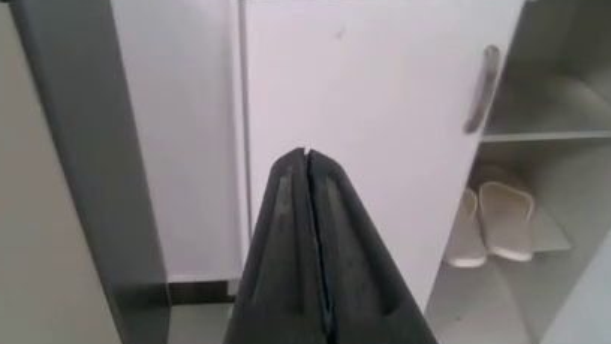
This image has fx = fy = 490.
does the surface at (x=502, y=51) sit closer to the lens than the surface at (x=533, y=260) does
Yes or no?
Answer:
yes
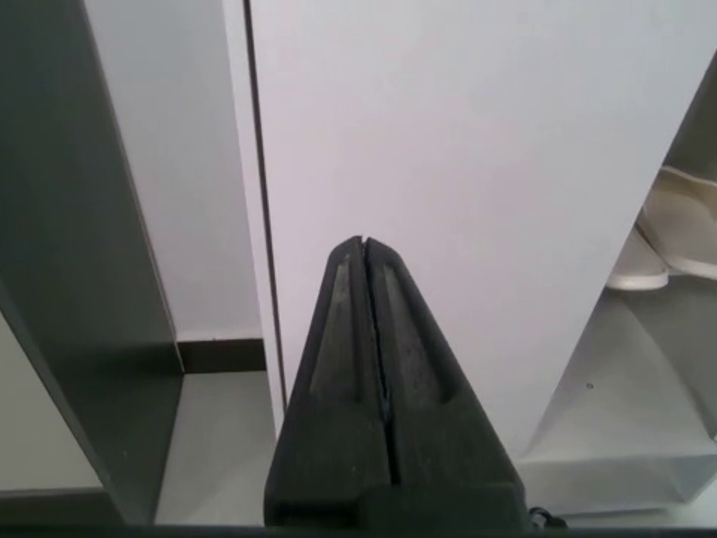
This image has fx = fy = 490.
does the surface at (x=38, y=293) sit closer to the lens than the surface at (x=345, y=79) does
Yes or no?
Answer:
no
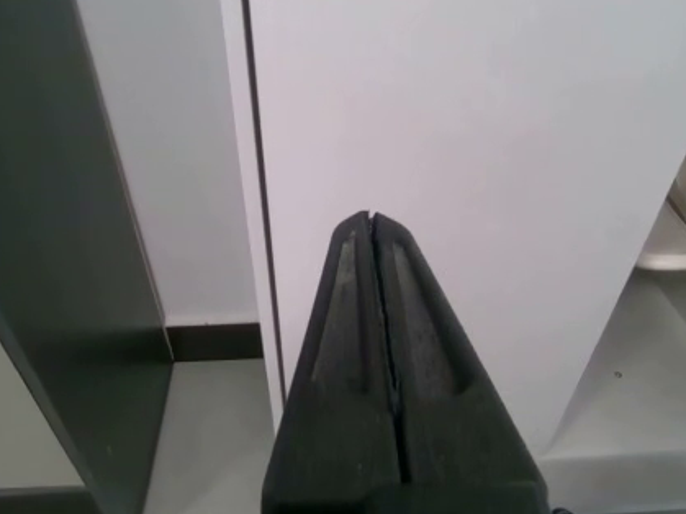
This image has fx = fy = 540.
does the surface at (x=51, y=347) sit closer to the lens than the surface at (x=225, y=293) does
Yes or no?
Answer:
yes
